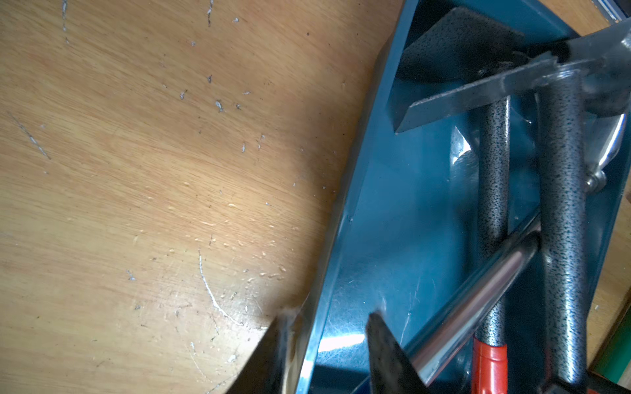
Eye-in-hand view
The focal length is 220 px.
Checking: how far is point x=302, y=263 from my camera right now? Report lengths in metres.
0.197 metres
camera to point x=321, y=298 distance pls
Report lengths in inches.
4.7 inches
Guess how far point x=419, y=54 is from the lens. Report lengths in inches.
6.9 inches
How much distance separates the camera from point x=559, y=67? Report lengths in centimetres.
13.9 centimetres
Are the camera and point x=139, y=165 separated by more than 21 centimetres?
No
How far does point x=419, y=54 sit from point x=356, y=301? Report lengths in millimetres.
207 millimetres
